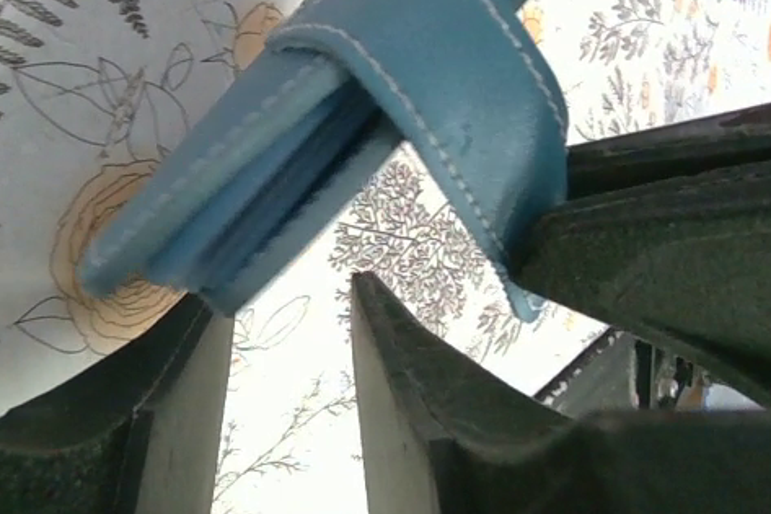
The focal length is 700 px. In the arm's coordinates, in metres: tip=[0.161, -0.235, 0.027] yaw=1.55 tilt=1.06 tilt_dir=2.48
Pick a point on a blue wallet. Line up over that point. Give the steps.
Blue wallet: at (403, 61)
Where the gripper would land: (293, 283)
Error right in the image ≈ -0.035 m (measured in the arm's xy plane; from this camera angle, the point appears right of the landing spot)
Error up in the image ≈ 0.041 m
Image right, in the arm's axes = (cos(yaw), sin(yaw)) = (cos(1.55), sin(1.55)) = (0.021, 1.000)
Image up, in the arm's axes = (-sin(yaw), cos(yaw)) = (-1.000, 0.021)
Move = error right × image right + error up × image up = -0.035 × (0.021, 1.000) + 0.041 × (-1.000, 0.021) = (-0.042, -0.034) m
Target = tip + move = (0.161, -0.235) + (-0.042, -0.034) = (0.119, -0.269) m
Length of the move = √((-0.042)² + (-0.034)²) = 0.054 m
Lined up already (within 0.02 m)? 0.054 ≥ 0.02, so no
